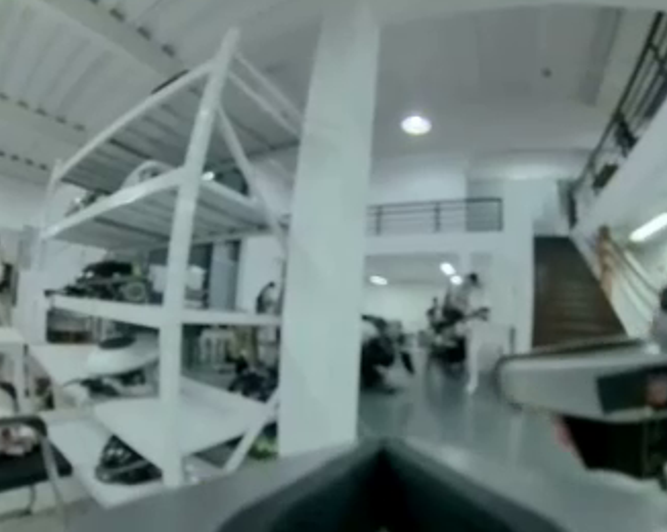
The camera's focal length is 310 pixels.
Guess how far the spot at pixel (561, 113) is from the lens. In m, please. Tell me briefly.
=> The camera is 5.29 m from the spot at pixel (561, 113).
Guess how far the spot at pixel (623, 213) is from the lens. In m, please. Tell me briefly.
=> I'd estimate 3.22 m.
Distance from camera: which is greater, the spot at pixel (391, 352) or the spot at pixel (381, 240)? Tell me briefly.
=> My answer is the spot at pixel (381, 240).
